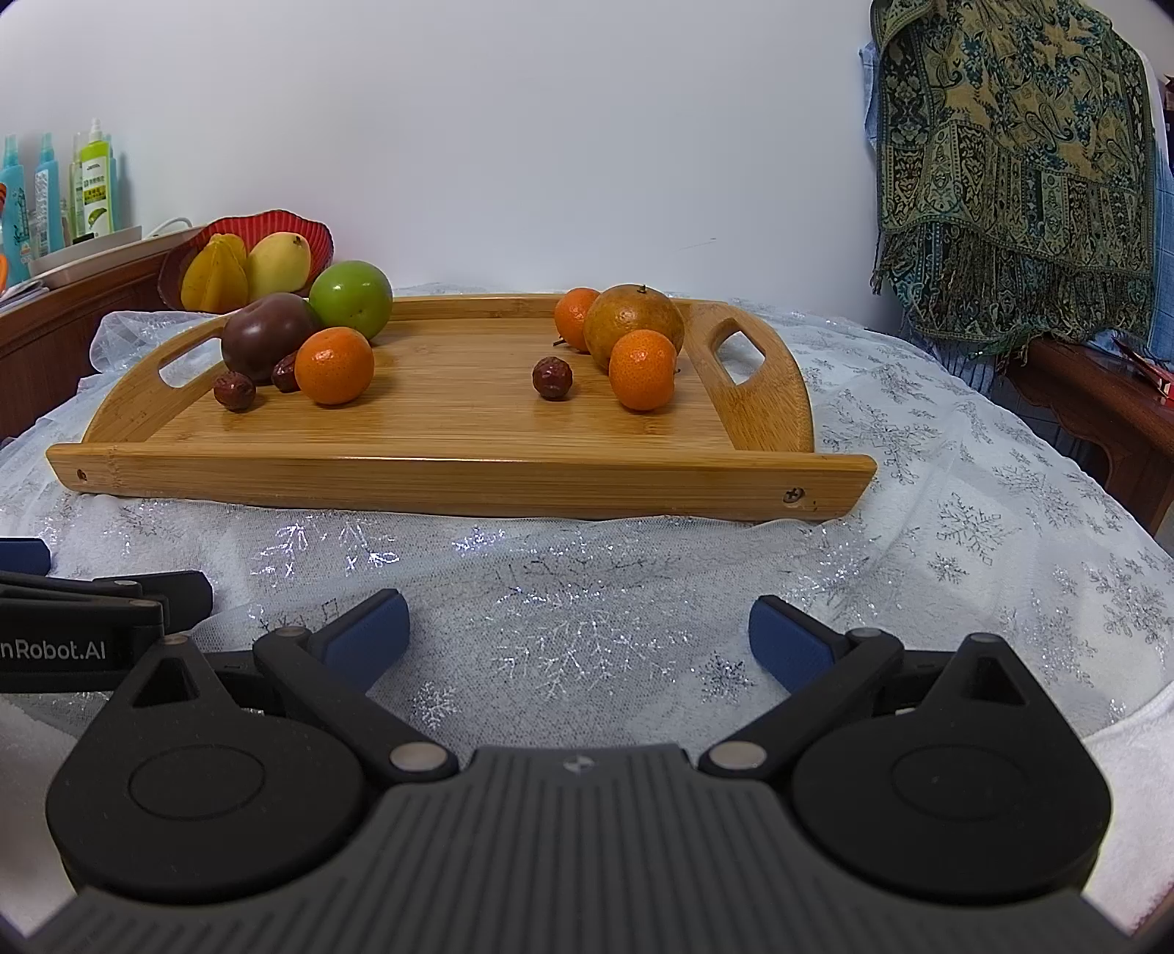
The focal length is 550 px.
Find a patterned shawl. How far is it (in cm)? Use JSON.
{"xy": [968, 187], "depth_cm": 45.2}
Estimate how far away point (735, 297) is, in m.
0.686
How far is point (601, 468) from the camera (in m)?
0.177
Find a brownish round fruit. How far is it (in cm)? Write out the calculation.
Position in the image: (625, 310)
Endpoints: (584, 334), (678, 312)
Span in the image = sqrt((678 - 584)^2 + (334 - 312)^2) = 97 px
Physical span ≈ 5.1 cm
Distance = focal length * physical span / span in the image = 550 * 5.1 / 97 = 28.9 cm
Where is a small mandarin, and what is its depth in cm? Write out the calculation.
Position in the image: (642, 372)
Endpoints: (638, 410), (646, 329)
Span in the image = sqrt((646 - 638)^2 + (410 - 329)^2) = 81 px
Physical span ≈ 3.7 cm
Distance = focal length * physical span / span in the image = 550 * 3.7 / 81 = 25.1 cm
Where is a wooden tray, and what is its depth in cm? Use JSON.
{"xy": [450, 428], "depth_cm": 23.6}
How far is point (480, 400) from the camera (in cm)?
26.2
